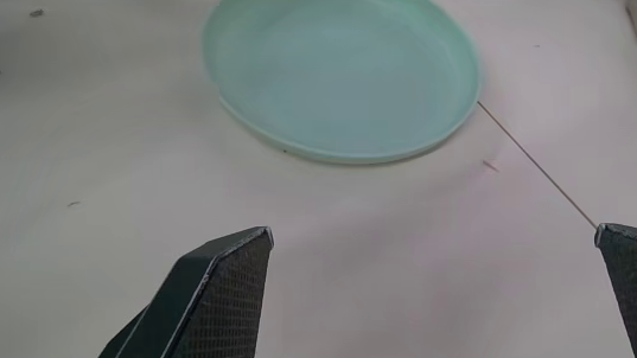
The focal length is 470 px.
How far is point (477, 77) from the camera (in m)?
0.346
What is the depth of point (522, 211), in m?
0.312
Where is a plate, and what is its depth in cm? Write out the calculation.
Location: (342, 62)
Edges: (203, 32), (477, 100)
Apparent size = √((477 − 203)² + (100 − 32)²) = 282 px
True size ≈ 19.8 cm
Depth = focal length × true size / apparent size = 470 × 19.8 / 282 = 33.0 cm
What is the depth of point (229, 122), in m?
0.300
